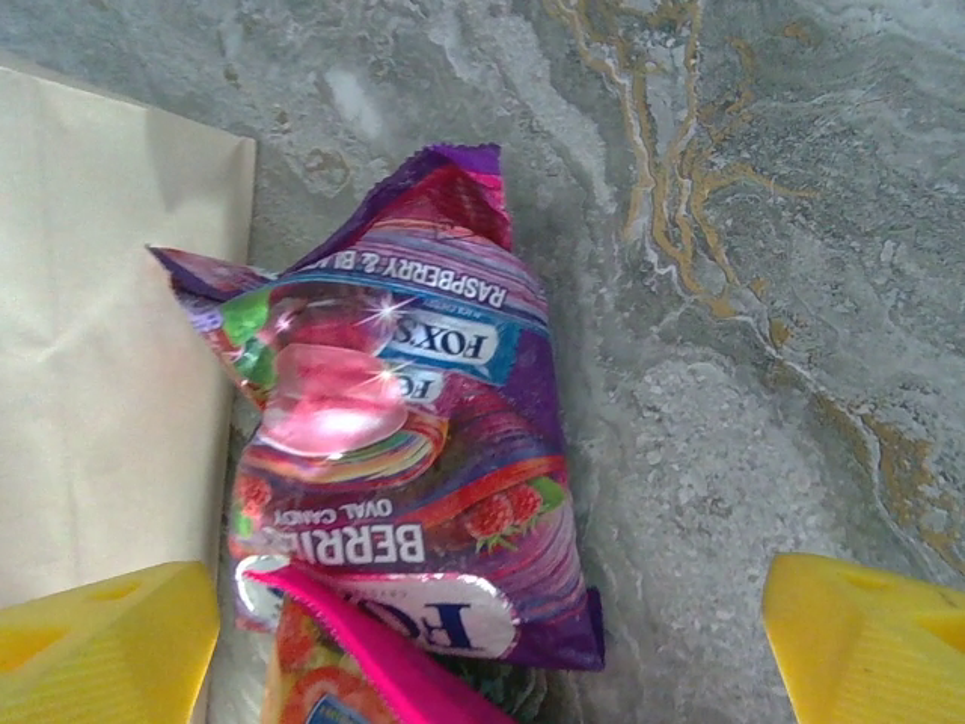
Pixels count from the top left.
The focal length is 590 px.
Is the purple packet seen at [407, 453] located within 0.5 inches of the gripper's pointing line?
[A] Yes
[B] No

B

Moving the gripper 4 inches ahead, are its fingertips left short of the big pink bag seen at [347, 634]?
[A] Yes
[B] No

B

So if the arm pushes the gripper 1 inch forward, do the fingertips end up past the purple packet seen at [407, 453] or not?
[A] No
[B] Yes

A

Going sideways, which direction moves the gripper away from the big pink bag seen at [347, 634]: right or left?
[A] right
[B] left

A

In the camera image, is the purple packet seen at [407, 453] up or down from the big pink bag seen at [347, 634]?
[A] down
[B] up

B

